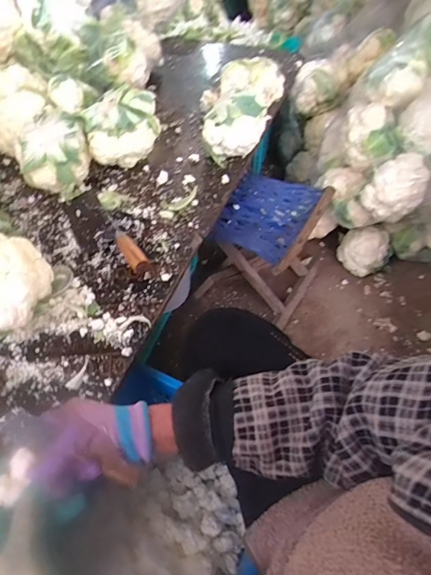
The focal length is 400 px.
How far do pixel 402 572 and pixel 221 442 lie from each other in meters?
0.223

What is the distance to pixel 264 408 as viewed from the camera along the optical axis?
1.360 feet

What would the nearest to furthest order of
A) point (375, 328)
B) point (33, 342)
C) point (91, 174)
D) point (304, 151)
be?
point (33, 342) → point (91, 174) → point (375, 328) → point (304, 151)

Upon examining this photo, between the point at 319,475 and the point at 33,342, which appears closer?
the point at 319,475

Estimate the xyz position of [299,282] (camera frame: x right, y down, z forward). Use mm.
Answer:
(250, -12, 1211)

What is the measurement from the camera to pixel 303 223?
39.67 inches

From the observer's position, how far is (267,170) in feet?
5.660

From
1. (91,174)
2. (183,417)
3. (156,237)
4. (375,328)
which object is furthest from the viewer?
(375,328)

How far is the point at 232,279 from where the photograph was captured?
3.961ft

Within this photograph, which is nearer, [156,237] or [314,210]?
[156,237]

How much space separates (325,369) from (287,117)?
4.332 ft

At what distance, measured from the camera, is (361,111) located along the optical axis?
3.666ft

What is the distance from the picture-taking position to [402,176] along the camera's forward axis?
101.7 centimetres

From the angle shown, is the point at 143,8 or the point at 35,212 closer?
the point at 35,212

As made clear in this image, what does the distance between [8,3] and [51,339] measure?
2.854 ft

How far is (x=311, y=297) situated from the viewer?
1191 millimetres

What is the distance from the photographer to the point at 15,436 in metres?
0.408

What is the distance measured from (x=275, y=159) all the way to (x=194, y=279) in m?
0.726

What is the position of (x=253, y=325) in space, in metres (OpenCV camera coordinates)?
(0.054, 0.055, 0.575)

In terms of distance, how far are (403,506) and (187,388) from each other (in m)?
0.256

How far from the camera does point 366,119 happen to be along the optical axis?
1.113 meters

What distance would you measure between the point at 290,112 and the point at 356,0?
4.166 ft

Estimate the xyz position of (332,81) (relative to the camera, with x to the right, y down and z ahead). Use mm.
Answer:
(390, -686, 1423)
